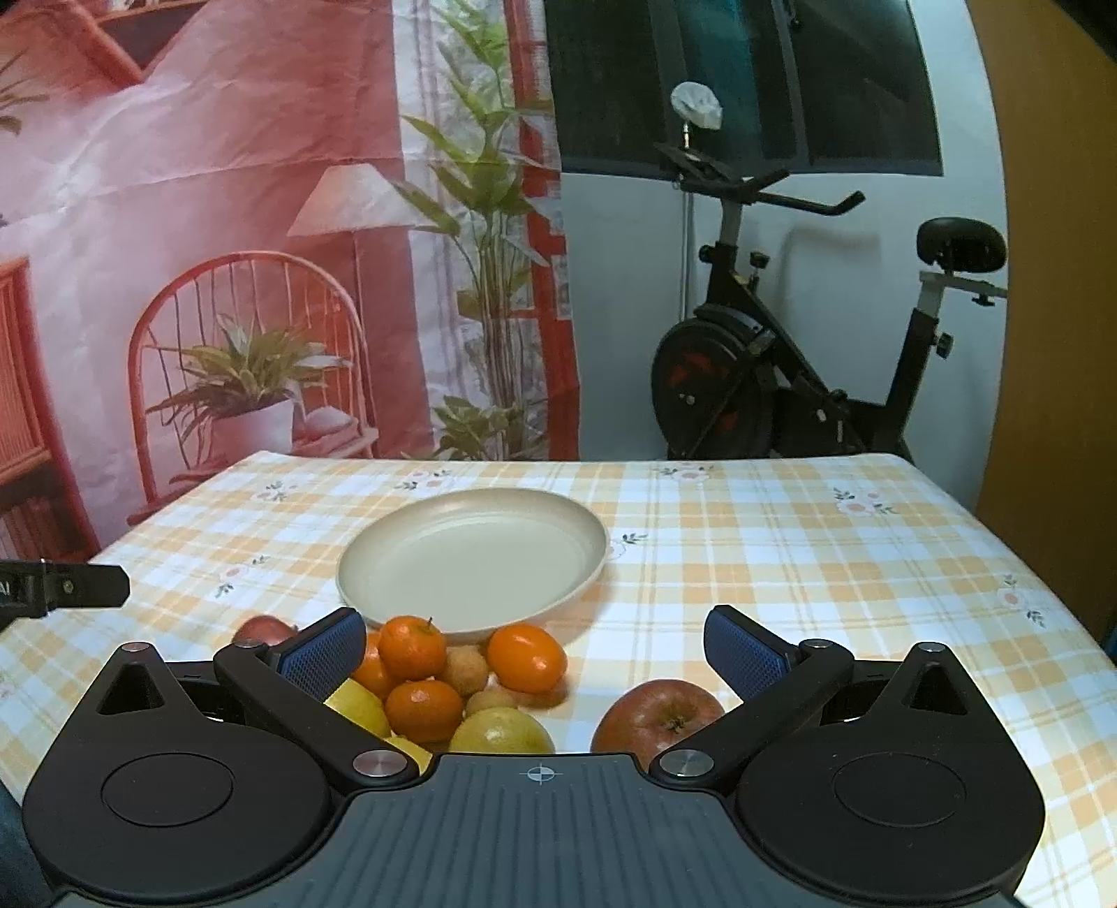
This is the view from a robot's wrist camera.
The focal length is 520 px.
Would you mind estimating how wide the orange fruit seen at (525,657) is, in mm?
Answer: About 37 mm.
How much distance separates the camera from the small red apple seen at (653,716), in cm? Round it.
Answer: About 18 cm.
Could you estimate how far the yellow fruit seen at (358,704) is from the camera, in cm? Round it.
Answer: About 21 cm.
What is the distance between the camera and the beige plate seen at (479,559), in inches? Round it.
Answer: About 15 in.
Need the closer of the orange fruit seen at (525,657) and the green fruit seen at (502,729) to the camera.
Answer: The green fruit.
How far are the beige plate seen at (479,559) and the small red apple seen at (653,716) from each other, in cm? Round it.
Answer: About 23 cm.
